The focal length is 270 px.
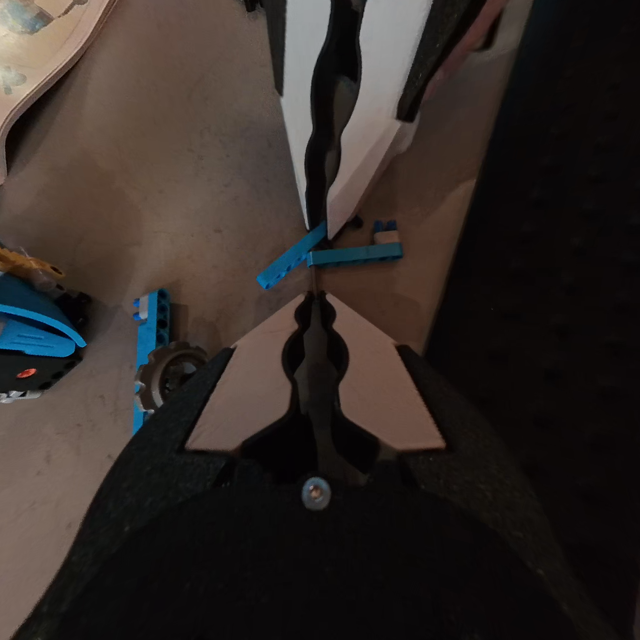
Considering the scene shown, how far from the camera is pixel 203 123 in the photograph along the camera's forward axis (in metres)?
0.186

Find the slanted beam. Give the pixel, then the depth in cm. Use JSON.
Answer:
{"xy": [291, 258], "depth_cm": 15.6}

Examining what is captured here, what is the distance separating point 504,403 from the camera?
0.396 feet

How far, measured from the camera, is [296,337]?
0.329ft

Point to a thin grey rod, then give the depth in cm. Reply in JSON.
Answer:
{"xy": [313, 280], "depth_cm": 15.7}

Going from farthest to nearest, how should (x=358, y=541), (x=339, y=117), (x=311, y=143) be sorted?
(x=339, y=117) > (x=311, y=143) > (x=358, y=541)

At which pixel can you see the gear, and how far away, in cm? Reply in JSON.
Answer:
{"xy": [166, 374], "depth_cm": 12.0}

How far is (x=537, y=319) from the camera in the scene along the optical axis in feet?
0.421

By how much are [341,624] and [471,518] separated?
0.090 ft

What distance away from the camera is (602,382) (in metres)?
0.120

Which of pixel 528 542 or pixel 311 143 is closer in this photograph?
pixel 528 542

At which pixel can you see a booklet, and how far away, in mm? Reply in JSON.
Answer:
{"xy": [41, 52], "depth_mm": 199}

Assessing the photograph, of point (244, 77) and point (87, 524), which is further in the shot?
point (244, 77)

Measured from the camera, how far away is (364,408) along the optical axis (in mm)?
73

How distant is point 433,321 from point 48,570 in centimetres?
23.3

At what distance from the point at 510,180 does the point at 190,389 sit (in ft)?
0.613

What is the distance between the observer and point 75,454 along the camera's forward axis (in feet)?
0.470

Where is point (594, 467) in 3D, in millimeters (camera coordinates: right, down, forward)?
(115, 62, 112)

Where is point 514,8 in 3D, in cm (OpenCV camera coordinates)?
(14.2, -22.8, 19.6)

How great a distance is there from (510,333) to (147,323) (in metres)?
0.184

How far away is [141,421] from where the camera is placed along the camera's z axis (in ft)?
0.444
